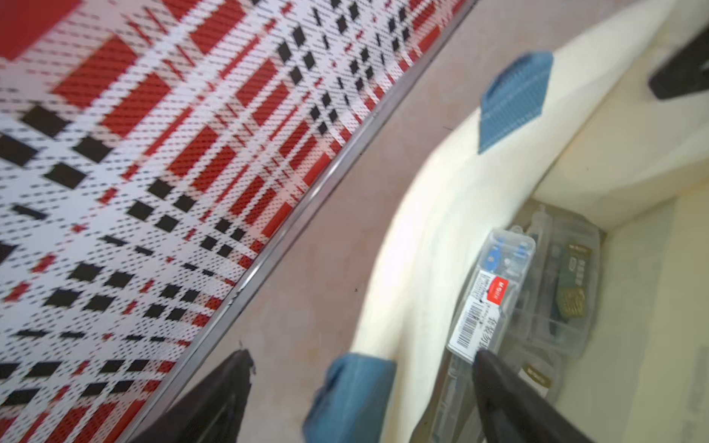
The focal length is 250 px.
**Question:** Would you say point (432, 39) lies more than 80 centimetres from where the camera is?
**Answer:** nope

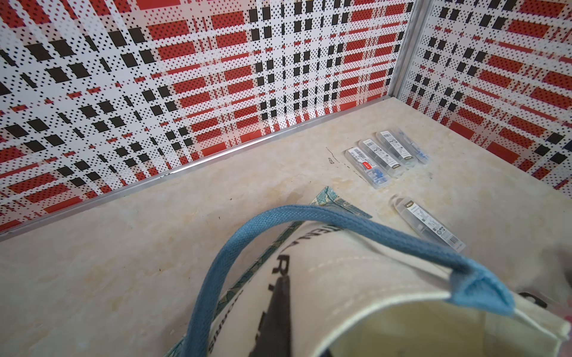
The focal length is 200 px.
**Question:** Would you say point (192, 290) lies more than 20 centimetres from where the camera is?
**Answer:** yep

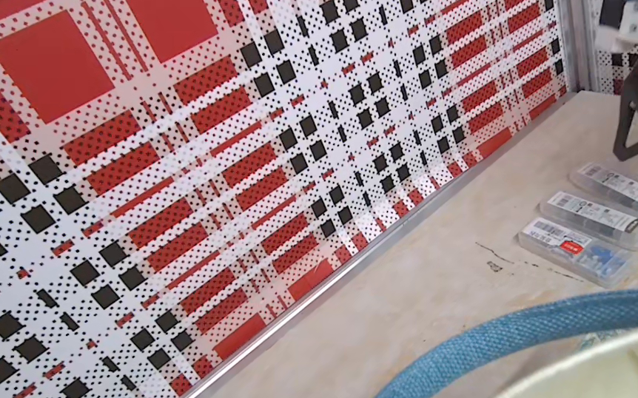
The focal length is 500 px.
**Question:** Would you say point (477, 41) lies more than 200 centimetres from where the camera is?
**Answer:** nope

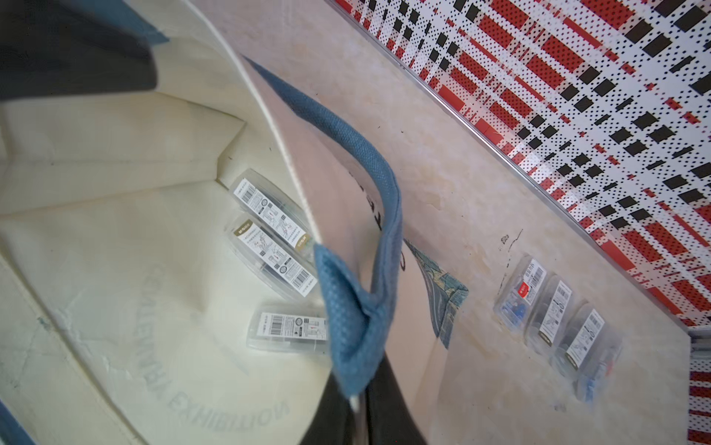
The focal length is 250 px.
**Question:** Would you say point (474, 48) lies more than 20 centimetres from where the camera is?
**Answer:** yep

